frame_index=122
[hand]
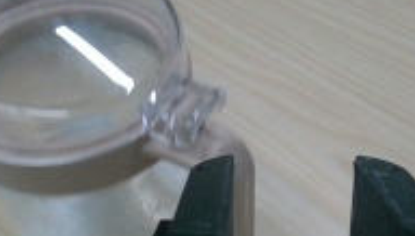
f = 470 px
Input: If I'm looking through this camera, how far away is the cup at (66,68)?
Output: About 16.6cm
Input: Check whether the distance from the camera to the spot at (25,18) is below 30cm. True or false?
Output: True
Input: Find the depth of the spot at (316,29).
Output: About 32.1cm
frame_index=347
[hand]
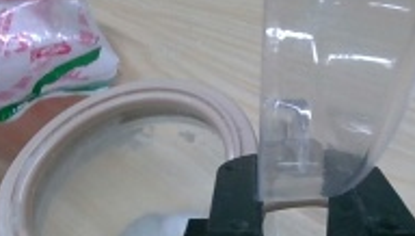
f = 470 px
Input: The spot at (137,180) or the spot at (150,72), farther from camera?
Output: The spot at (150,72)
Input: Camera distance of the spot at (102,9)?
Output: About 39.6cm
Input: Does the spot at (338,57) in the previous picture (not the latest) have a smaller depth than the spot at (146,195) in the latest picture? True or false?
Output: False
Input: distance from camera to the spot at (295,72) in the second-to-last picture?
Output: About 29.2cm
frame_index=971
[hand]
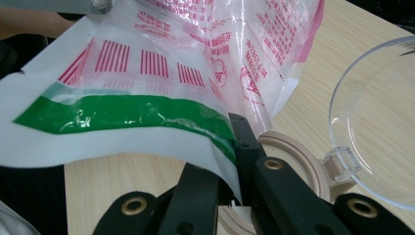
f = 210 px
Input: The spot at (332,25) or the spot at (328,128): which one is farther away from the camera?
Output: The spot at (332,25)
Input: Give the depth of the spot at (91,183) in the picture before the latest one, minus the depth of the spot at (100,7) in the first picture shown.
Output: 9.1cm
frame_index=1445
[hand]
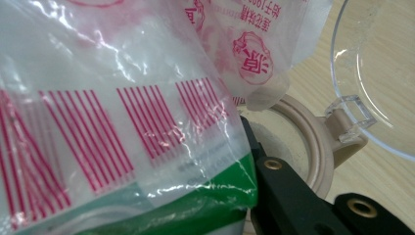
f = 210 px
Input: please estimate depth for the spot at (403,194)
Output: About 17.5cm
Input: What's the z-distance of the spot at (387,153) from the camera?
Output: About 19.3cm
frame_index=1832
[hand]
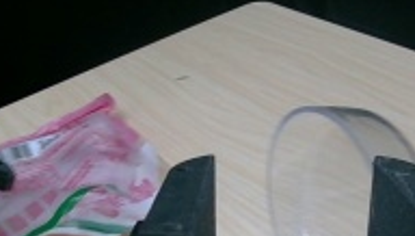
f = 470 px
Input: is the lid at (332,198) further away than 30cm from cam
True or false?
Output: False
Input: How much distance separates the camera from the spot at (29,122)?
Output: About 52.1cm
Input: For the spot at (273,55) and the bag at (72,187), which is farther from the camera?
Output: The spot at (273,55)
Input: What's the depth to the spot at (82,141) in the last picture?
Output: About 43.3cm
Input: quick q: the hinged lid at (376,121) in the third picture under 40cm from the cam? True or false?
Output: True
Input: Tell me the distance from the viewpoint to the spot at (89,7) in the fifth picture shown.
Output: About 105.8cm
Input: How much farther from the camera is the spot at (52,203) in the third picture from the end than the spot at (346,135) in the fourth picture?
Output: 22.9cm
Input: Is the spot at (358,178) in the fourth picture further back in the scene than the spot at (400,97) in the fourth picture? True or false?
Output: False
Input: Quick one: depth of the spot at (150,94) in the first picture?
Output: About 13.2cm
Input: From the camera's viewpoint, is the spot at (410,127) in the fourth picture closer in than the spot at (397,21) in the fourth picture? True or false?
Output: True
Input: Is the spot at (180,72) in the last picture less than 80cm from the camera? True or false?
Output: True
